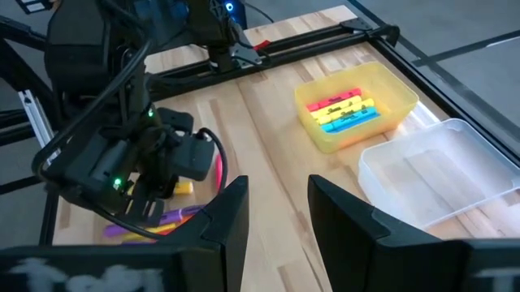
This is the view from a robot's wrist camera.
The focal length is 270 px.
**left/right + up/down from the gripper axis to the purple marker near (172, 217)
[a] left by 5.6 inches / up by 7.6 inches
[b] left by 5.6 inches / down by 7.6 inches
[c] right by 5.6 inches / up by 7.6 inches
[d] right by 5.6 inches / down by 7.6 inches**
b

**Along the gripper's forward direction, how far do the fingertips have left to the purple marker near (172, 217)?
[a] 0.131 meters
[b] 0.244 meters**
b

